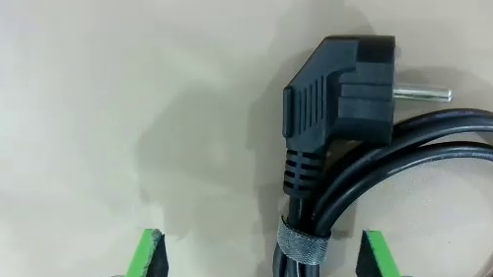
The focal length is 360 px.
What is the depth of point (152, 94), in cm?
13.6
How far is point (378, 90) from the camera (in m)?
0.104
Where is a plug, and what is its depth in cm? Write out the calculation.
Position in the image: (342, 93)
Edges: (309, 58), (368, 141)
Span in the image = √((368 - 309)² + (141 - 58)²) = 102 px
True span ≈ 3.3 cm
Depth = focal length × true span / span in the image = 360 × 3.3 / 102 = 11.6 cm
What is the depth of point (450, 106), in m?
0.134
